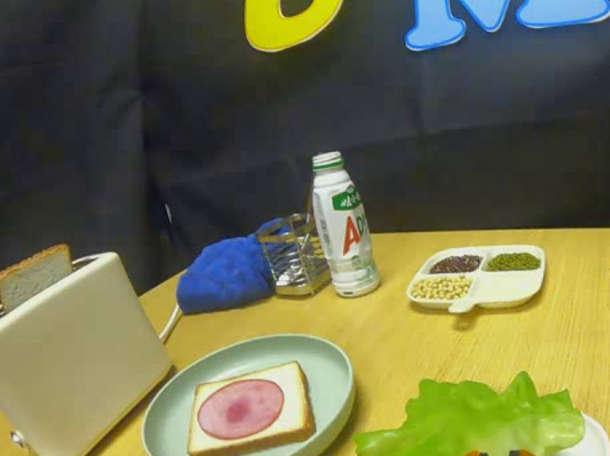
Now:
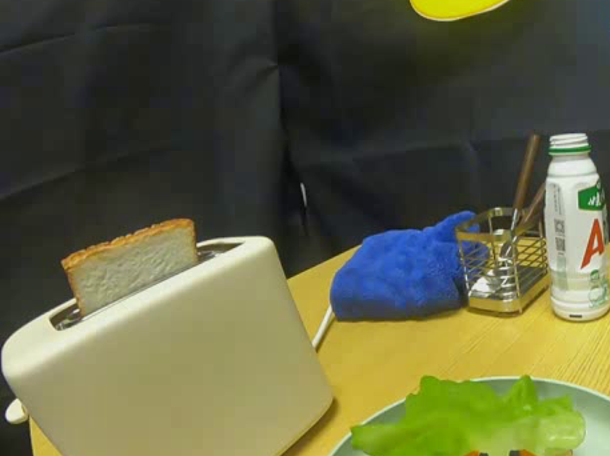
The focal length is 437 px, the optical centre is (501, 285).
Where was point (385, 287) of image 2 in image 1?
[213, 284]
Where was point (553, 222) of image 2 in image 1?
[319, 221]
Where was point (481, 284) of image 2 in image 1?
[285, 275]
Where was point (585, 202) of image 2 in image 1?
[338, 204]
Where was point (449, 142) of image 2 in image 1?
[274, 157]
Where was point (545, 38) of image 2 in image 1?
[345, 62]
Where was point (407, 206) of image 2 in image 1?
[247, 215]
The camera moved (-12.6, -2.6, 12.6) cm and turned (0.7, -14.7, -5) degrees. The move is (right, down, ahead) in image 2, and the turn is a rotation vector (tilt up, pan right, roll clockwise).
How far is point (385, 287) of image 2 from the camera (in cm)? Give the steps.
Match in image 1: (213, 284)
Lens distortion: too large to triangulate
Estimated depth ≈ 46.9 cm
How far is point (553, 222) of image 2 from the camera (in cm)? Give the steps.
Match in image 1: (319, 221)
Lens distortion: too large to triangulate
Estimated depth ≈ 39.9 cm
